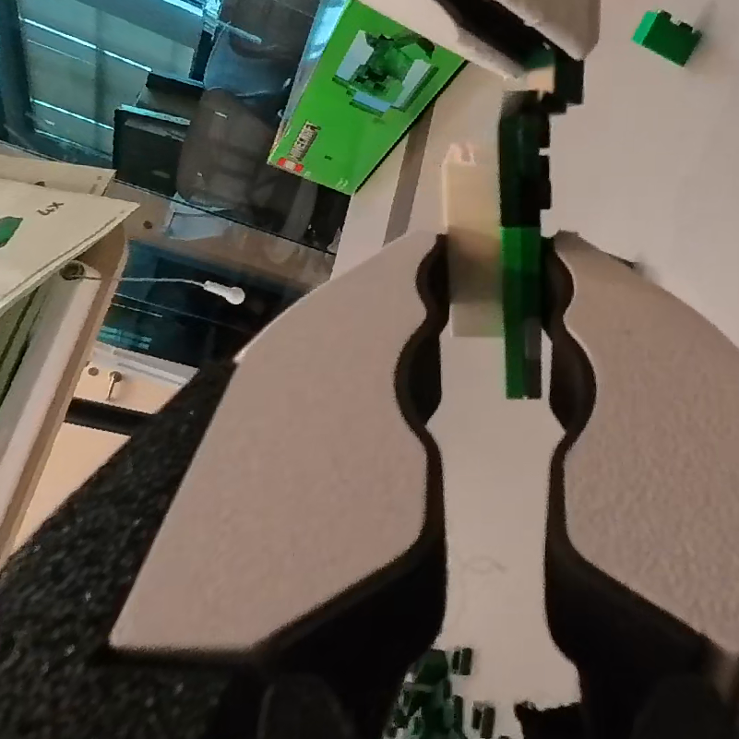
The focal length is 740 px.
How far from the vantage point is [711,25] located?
195 millimetres

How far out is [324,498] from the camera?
0.262ft

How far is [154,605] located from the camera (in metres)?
0.073

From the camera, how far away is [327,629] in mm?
69

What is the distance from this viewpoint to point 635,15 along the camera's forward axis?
240mm

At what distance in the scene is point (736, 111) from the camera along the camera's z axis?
0.574 ft

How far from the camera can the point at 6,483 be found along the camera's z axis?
387 mm

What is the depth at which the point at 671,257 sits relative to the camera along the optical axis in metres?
0.188

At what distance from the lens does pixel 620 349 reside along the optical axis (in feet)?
0.307
